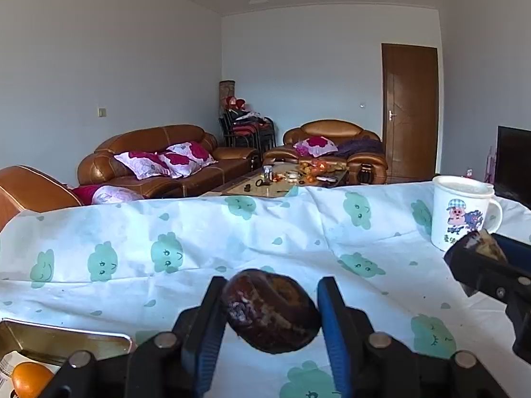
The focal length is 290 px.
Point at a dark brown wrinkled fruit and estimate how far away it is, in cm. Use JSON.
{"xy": [270, 317], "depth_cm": 9.2}
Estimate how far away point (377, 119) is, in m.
3.978
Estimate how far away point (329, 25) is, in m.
3.766
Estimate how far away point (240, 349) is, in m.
0.224
